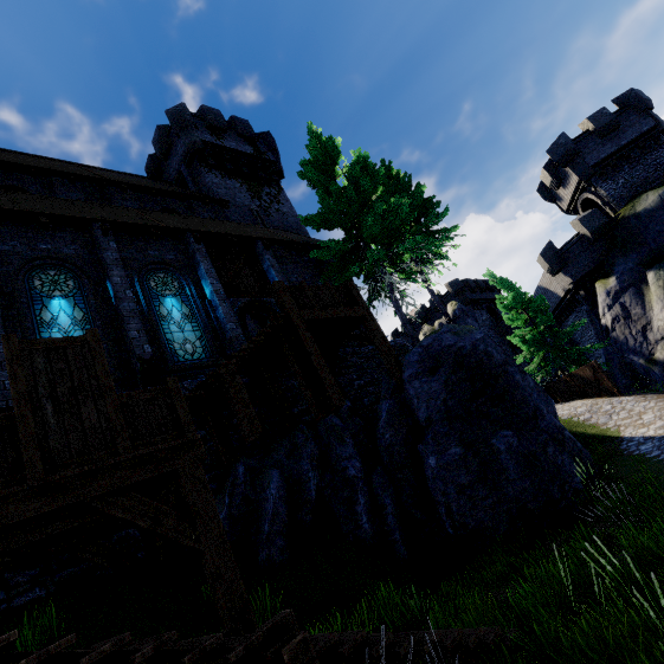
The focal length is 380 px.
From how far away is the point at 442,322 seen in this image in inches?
694

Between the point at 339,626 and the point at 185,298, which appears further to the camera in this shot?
the point at 185,298

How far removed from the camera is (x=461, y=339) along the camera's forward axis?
1152 cm

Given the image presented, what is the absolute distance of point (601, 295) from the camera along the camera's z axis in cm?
2423

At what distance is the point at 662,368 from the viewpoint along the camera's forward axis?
65.8 feet

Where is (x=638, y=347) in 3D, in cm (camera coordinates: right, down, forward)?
(1780, 92, 2155)

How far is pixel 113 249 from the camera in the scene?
12000 mm

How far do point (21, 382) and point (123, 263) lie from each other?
26.7 ft

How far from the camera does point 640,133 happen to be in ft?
83.7

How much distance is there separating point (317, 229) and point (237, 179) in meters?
10.6

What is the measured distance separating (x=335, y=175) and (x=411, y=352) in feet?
31.8

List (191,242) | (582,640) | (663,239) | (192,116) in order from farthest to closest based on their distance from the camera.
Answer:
(192,116) > (663,239) > (191,242) > (582,640)

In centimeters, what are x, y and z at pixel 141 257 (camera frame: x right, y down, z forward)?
(-640, -249, 1297)

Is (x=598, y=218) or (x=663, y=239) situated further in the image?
(x=598, y=218)

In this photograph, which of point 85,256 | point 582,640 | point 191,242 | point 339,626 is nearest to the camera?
point 582,640

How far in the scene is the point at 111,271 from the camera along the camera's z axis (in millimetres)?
11498

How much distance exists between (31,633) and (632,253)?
30.1 metres

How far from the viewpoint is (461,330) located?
1192cm

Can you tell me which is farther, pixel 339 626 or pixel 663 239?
pixel 663 239

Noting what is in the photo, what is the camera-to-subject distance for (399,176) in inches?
874

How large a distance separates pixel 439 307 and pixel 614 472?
32.3 feet

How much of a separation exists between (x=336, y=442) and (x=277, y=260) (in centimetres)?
922

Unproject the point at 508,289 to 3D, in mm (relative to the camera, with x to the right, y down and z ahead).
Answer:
(12311, -2939, 26198)
